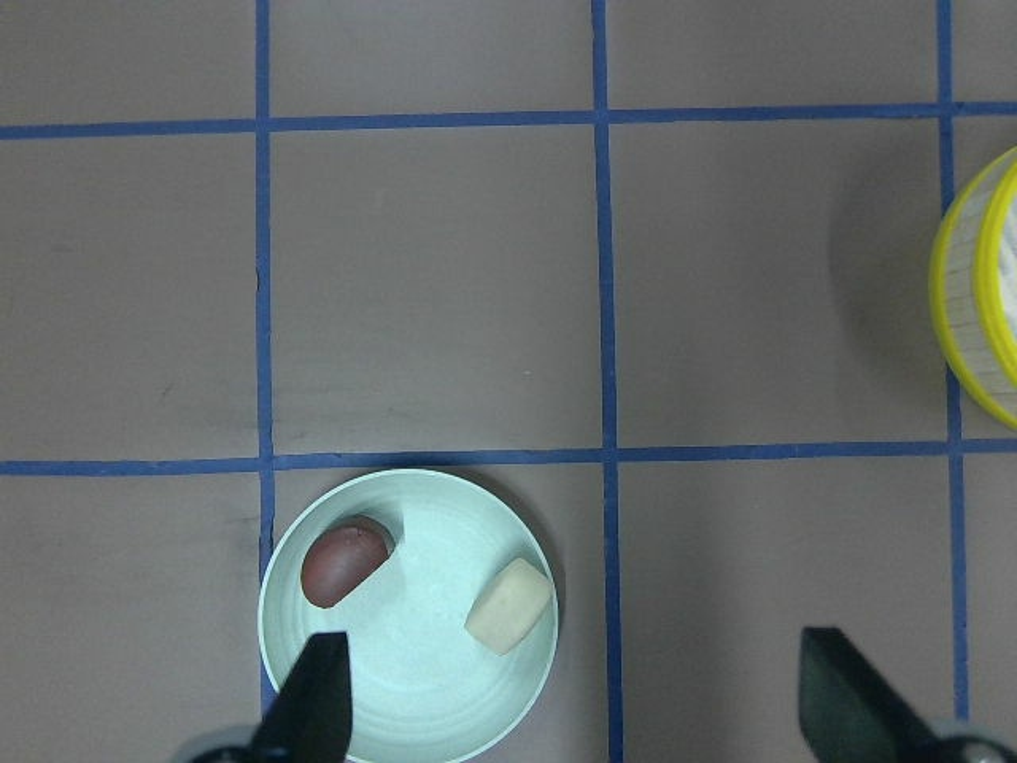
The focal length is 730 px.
real length of one of the buns? Use centimeters. Tell me briefly. -> Around 6.3 cm, longest side.
One of the buns width? Use centimeters. Tell me briefly. -> Around 4.0 cm, I'd say.
How far away from the viewer does the buns sit? Use centimeters. Tell me briefly. -> 47.5 cm or so.
